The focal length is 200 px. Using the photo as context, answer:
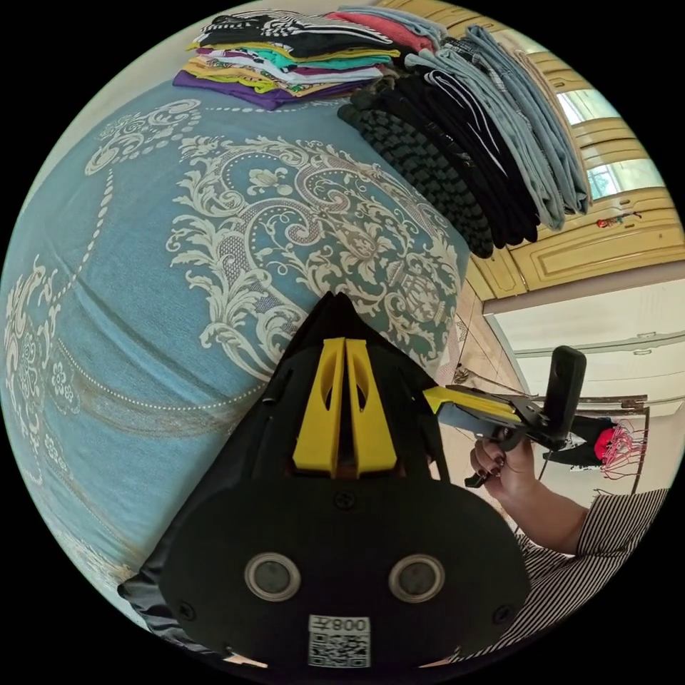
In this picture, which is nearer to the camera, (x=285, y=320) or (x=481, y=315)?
(x=285, y=320)

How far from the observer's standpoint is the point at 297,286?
0.660 feet

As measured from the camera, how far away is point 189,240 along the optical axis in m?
0.151

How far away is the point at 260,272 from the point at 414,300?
0.202 m

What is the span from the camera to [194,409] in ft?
0.495

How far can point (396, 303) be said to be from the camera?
252mm

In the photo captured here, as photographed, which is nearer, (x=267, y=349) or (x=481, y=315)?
(x=267, y=349)

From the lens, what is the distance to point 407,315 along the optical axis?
25.8cm

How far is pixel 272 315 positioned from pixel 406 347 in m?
0.166

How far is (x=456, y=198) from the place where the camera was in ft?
0.927

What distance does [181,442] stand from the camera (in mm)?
141

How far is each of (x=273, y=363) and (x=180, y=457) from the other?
14.0cm

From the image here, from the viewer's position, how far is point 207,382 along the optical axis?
0.521 ft

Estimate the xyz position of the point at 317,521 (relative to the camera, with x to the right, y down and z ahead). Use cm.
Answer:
(-0.8, 4.7, 4.2)

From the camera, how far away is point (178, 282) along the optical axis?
0.148 metres

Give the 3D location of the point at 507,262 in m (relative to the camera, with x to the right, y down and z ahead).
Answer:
(1.058, -0.566, 0.973)

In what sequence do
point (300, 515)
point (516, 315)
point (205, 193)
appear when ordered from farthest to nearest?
point (516, 315) > point (205, 193) > point (300, 515)

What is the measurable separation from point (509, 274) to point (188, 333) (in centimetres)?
162.8

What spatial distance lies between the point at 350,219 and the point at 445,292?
7.35 inches

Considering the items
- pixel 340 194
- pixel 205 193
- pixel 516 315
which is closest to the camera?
pixel 205 193

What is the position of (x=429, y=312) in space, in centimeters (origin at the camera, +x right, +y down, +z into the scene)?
(12.4, -5.3, 27.7)

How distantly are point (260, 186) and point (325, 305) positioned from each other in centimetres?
17.4

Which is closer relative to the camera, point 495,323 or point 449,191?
point 449,191
